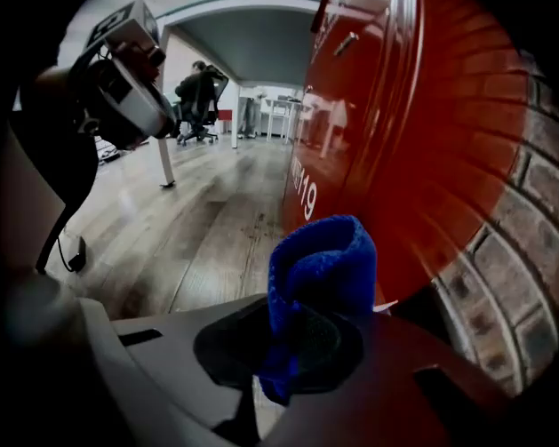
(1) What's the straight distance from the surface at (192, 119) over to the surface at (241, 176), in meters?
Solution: 1.724m
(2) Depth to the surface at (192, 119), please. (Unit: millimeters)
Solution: 1396mm
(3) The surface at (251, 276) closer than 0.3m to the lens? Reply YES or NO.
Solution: YES
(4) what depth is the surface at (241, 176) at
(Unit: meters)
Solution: 0.663m
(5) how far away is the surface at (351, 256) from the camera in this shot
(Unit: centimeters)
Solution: 7.0cm
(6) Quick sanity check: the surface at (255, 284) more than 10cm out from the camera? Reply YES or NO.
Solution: YES
